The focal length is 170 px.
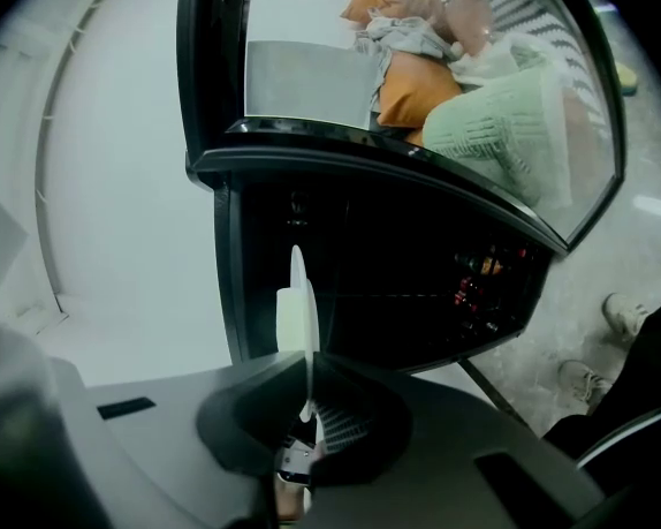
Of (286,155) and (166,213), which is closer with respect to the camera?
(286,155)

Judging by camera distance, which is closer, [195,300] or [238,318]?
[238,318]

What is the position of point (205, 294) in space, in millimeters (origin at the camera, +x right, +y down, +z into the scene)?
(-526, 125, 625)

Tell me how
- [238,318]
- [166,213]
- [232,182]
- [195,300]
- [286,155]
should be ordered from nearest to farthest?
[286,155] < [232,182] < [238,318] < [166,213] < [195,300]

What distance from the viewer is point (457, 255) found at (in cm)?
57.0

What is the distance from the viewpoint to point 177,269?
0.571m

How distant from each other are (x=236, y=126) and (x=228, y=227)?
108 millimetres

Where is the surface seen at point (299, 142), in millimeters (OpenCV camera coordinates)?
(-23, -98, 122)

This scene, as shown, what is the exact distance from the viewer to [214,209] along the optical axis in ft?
0.550

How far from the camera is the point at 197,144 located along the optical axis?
3.80 inches

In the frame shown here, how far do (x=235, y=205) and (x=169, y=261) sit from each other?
2.214 feet

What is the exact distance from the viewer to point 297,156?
0.411ft

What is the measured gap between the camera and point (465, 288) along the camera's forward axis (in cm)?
56.9

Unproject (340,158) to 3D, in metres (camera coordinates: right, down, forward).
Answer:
(0.009, -0.088, 0.133)

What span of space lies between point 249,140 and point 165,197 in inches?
27.46

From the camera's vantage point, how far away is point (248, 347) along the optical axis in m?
0.234

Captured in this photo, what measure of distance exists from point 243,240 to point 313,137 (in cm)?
13.5

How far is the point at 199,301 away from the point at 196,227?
0.319m

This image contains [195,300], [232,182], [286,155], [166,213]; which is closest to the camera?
[286,155]

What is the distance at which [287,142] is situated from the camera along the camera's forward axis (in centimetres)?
12.0

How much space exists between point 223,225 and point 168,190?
62.3cm

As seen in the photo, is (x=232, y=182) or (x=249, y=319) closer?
(x=232, y=182)

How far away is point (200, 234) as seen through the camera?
0.557 meters
